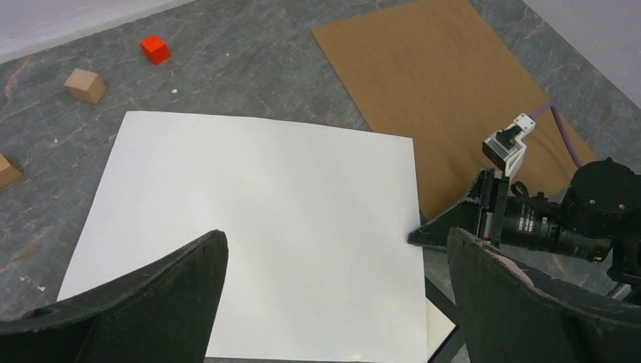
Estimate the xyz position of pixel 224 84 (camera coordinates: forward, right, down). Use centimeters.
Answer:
(55.6, -13.6, -13.8)

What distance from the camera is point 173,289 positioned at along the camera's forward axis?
10.2 cm

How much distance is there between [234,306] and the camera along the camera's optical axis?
1.396 ft

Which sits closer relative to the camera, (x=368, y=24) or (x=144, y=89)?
(x=144, y=89)

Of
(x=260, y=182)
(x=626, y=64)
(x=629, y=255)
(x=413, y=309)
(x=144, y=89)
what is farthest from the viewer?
(x=626, y=64)

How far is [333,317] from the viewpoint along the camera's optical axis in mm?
428

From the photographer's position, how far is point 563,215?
1.193 ft

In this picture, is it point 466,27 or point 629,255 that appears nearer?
point 629,255

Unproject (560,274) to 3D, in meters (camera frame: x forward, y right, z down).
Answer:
(0.473, 0.311, 0.120)

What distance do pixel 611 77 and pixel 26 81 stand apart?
906mm

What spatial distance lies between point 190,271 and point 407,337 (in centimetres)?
36.9

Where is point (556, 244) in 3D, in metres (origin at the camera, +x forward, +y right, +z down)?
(0.374, 0.242, 0.064)

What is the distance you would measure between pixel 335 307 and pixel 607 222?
285 mm

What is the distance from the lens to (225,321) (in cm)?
41.8

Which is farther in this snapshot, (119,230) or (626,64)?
(626,64)

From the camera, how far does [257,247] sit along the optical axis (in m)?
0.456

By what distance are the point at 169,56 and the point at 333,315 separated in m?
0.429

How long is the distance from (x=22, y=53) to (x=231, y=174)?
34.5 cm

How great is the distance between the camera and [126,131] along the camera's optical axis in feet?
1.669

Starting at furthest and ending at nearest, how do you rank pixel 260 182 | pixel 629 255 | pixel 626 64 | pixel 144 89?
pixel 626 64 > pixel 144 89 > pixel 260 182 > pixel 629 255

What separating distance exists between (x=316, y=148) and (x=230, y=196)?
0.129 metres

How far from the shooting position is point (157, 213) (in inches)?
18.27

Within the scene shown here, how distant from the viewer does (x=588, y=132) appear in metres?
0.579
